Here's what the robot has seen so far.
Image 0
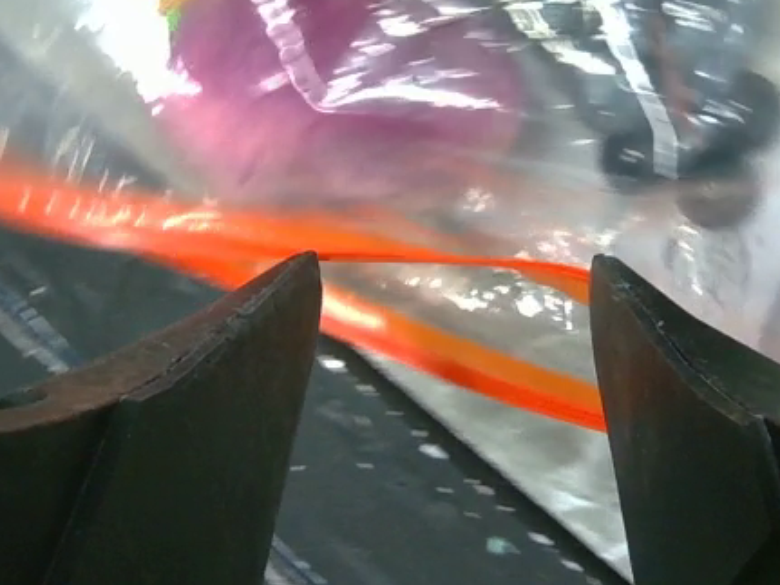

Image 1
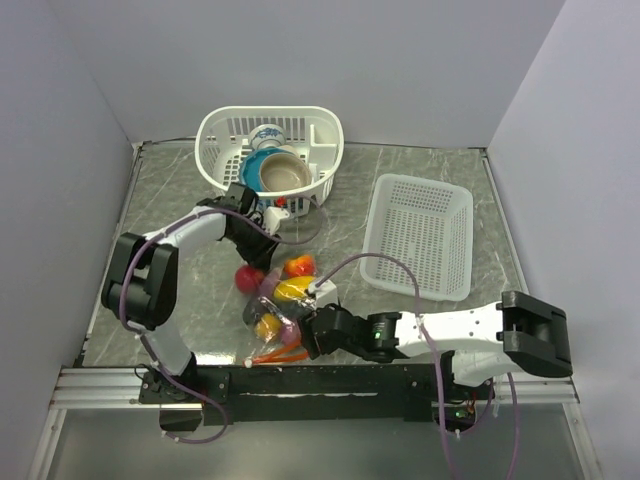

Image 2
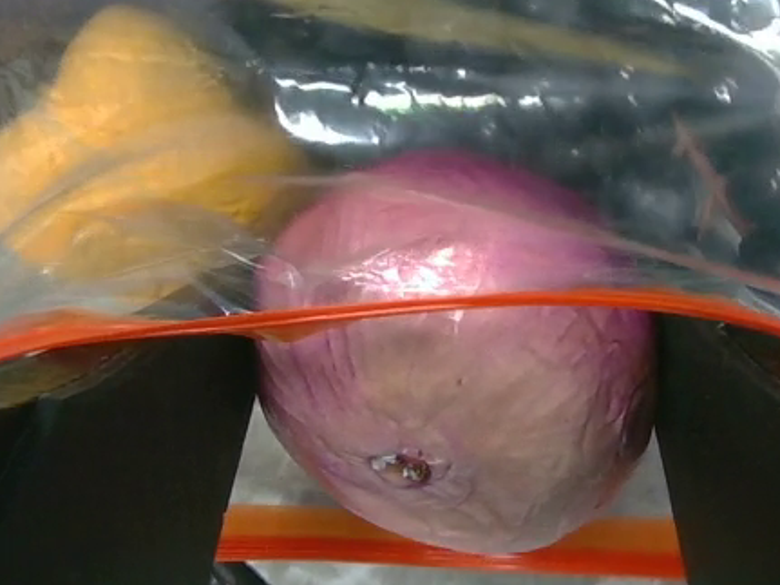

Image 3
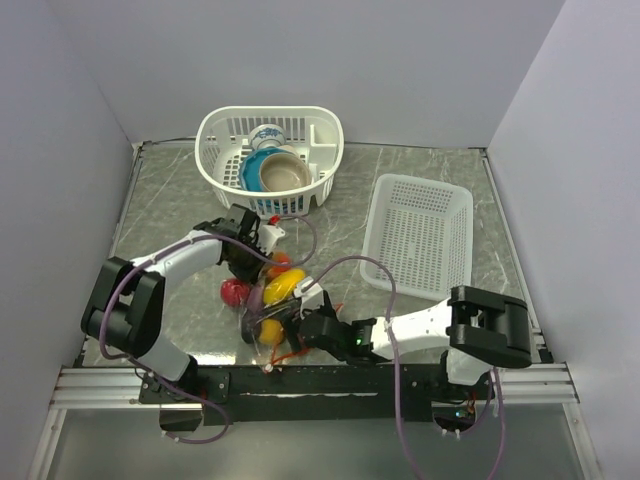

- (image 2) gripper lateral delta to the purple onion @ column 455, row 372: Right by 2 mm
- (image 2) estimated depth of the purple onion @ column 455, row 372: 106 mm
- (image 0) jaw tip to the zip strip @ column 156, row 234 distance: 113 mm
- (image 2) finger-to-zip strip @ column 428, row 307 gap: 47 mm
